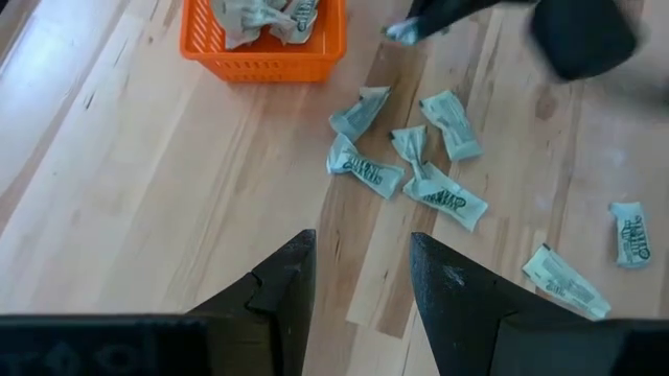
wrist frame vert delta from the gripper's centerline to the basket @ (263, 62)	up: 6.0 centimeters
forward distance from fingertips along the gripper's axis to the basket @ (263, 62)	15.5 centimeters
the basket @ (263, 62) horizontal side vs hand	left
